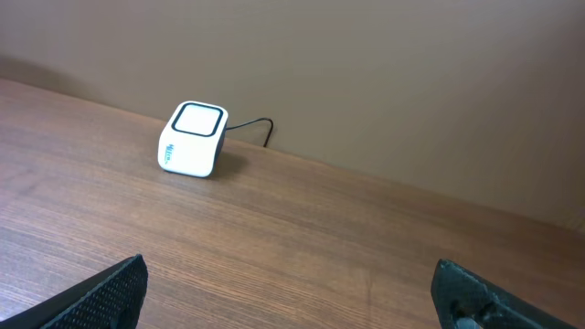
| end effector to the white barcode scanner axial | 37.7 centimetres. |
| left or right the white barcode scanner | Left. |
